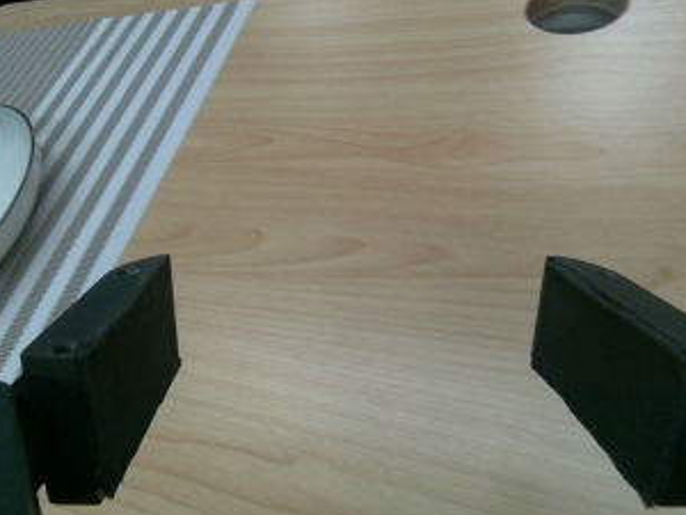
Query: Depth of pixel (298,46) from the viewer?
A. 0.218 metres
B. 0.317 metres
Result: B. 0.317 metres
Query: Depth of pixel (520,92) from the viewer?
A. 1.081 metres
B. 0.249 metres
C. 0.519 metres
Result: B. 0.249 metres
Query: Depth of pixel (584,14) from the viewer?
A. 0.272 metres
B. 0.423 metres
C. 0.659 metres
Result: A. 0.272 metres
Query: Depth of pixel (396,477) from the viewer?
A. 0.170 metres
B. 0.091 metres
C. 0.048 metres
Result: A. 0.170 metres
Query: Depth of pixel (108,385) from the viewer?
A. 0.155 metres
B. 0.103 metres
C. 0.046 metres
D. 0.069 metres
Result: D. 0.069 metres
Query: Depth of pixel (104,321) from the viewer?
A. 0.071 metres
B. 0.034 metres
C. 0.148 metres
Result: A. 0.071 metres
